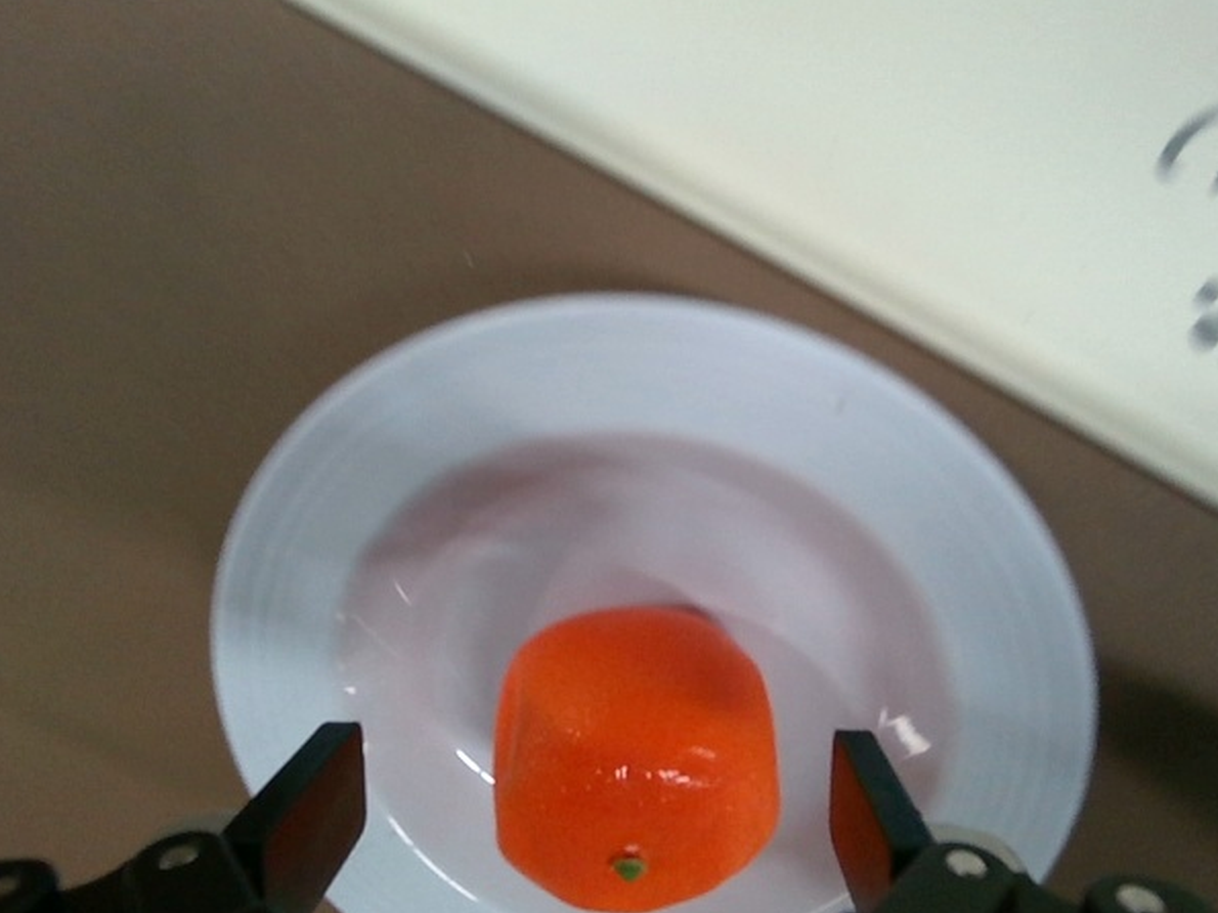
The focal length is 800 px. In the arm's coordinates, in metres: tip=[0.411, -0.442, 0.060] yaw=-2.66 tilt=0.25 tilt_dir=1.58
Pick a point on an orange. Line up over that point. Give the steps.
Orange: at (639, 742)
Spot straight below the gripper: (599, 773)
Gap right in the picture ≈ 0.008 m
Gap up in the picture ≈ 0.005 m
Picture right, in the arm's axes = (cos(yaw), sin(yaw)) = (cos(-2.66), sin(-2.66)) = (-0.886, -0.463)
Picture up, in the arm's axes = (-sin(yaw), cos(yaw)) = (0.463, -0.886)
Move = gap right × picture right + gap up × picture up = 0.008 × (-0.886, -0.463) + 0.005 × (0.463, -0.886) = (-0.005, -0.008) m
New position = tip + move = (0.411, -0.442) + (-0.005, -0.008) = (0.406, -0.450) m
Distance to move = √((-0.005)² + (-0.008)²) = 0.009 m
Lined up to begin with (within 0.02 m)? 0.009 < 0.02, so yes
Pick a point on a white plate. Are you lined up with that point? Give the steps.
White plate: at (909, 488)
Spot straight below the gripper: (599, 773)
Gap right in the picture ≈ 0.067 m
Gap up in the picture ≈ 0.050 m
Picture right, in the arm's axes = (cos(yaw), sin(yaw)) = (cos(-2.66), sin(-2.66)) = (-0.886, -0.463)
Picture up, in the arm's axes = (-sin(yaw), cos(yaw)) = (0.463, -0.886)
Move = gap right × picture right + gap up × picture up = 0.067 × (-0.886, -0.463) + 0.050 × (0.463, -0.886) = (-0.036, -0.075) m
New position = tip + move = (0.411, -0.442) + (-0.036, -0.075) = (0.375, -0.517) m
Distance to move = √((-0.036)² + (-0.075)²) = 0.083 m
Lined up (within 0.02 m)? 0.083 ≥ 0.02, so no
